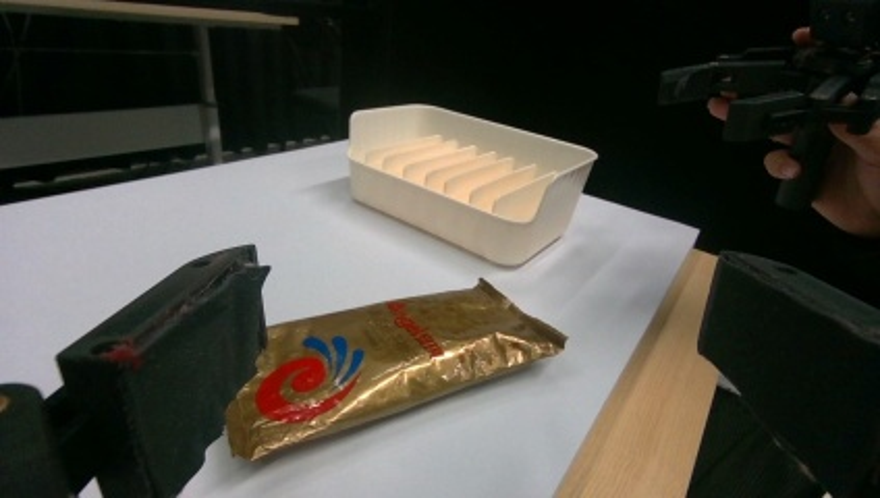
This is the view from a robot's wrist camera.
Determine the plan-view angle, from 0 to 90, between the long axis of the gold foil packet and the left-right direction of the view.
Around 31°.
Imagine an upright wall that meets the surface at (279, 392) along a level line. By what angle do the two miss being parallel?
Around 89°.
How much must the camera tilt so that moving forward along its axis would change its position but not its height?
Around 27°.
